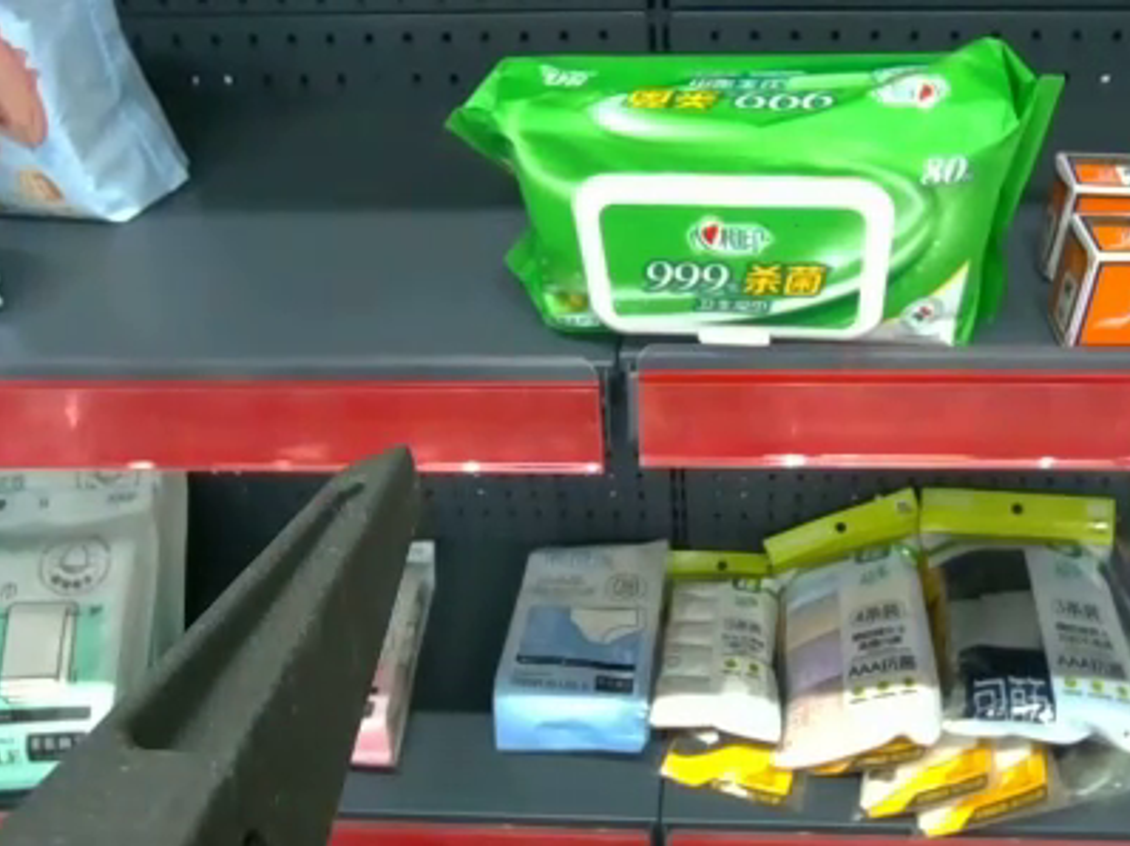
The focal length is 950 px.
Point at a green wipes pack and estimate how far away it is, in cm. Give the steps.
Location: (773, 194)
Opposite edges: (526, 207), (1020, 189)
Size in the image = sqrt((1020 - 526)**2 + (207 - 189)**2) = 494 px
Real size ~ 17.6 cm
Distance = focal length * real size / size in the image = 950 * 17.6 / 494 = 33.8 cm
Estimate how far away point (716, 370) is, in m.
0.376
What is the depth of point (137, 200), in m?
0.498
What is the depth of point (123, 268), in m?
0.459
